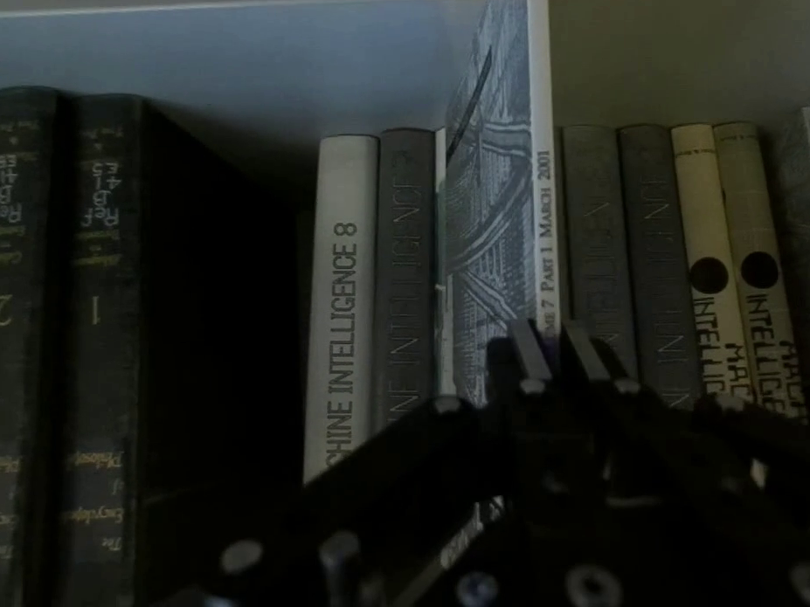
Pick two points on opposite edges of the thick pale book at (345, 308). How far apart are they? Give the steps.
True span ≈ 4.1 cm
Edge pixels: (310, 307), (372, 309)
Span in pixels = √((372 - 310)² + (309 - 307)²) = 62 px
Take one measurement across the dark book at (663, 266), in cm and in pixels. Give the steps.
True span ≈ 3.6 cm
Edge pixels: (631, 271), (686, 264)
Span in pixels = √((686 - 631)² + (271 - 264)²) = 55 px
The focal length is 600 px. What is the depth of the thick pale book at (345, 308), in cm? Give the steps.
Depth = focal length × true span / span in pixels = 600 × 4.1 / 62 = 39.7 cm
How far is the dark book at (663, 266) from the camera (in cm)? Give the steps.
Depth = focal length × true span / span in pixels = 600 × 3.6 / 55 = 39.3 cm
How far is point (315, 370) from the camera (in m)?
0.39
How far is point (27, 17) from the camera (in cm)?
28.3
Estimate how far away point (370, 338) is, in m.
0.39
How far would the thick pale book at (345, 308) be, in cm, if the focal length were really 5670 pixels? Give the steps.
Depth = focal length × true span / span in pixels = 5670 × 4.1 / 62 = 375.0 cm
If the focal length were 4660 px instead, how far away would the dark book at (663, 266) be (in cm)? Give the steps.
Depth = focal length × true span / span in pixels = 4660 × 3.6 / 55 = 305.0 cm
